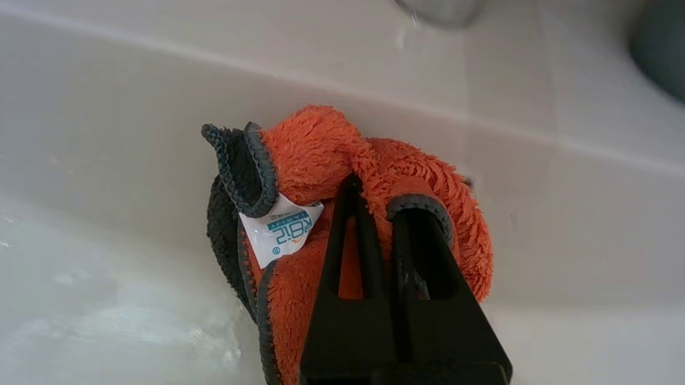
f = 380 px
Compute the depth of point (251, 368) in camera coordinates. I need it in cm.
about 20.0 cm

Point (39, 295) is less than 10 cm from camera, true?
no

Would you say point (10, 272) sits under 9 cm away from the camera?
no

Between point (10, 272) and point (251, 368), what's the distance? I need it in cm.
about 13.0 cm

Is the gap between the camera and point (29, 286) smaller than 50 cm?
yes

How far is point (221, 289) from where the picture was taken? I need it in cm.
about 21.6 cm

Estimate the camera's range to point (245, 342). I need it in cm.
about 20.6 cm

